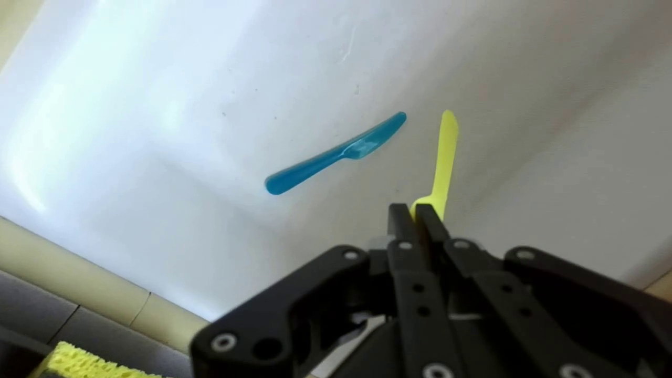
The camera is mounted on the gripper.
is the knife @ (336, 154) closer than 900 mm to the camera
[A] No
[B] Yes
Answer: B
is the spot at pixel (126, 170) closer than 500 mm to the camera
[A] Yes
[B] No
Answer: A
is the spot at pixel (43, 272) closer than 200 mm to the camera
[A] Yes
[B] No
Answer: B
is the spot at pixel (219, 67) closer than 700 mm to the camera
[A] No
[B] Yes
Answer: B
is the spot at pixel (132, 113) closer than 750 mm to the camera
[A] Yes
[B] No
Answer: A
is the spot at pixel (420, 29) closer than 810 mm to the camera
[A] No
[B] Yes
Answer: B
